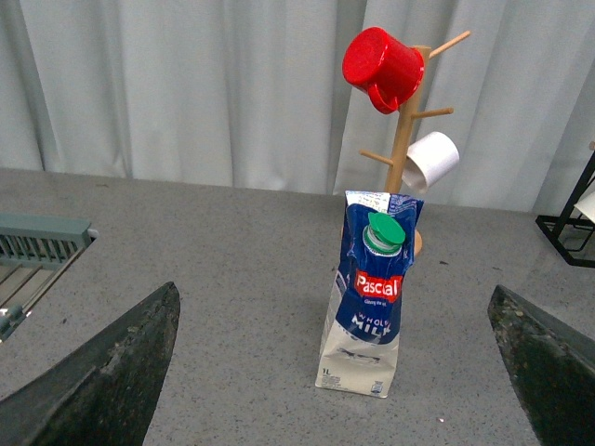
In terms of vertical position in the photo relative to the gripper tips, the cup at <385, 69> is further up.
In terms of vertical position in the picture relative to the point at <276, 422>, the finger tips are further up.
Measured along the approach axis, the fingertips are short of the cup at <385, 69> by 35.3 cm.
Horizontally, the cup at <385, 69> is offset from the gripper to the right.
